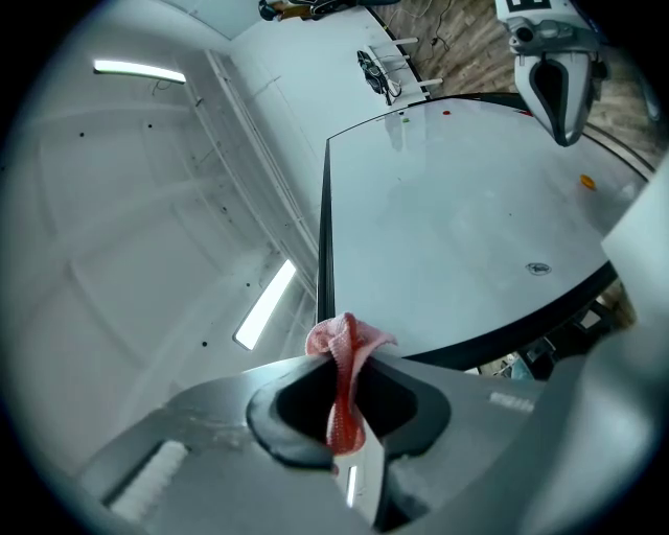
Depth to the cloth near x=344, y=377, please. Measure in millimeters. No need to be exact. Spell it out. Answer: eighty-five millimetres
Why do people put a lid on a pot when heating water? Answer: The lid traps heat and steam, so the water boils faster.
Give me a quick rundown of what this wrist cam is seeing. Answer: The view is a fisheye shot of a white tabletop with dark edges, in a room with pale walls and bright strip lights. The near gripper is at the bottom, with some pinkish-red fabric in its jaws. Another gripper hangs over the far side of the table, and a few small colored items sit on the surface.
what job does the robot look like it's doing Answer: Handling a piece of cloth
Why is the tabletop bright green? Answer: It isn't green, the tabletop is white.
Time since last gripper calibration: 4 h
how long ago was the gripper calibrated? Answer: 4 hours ago
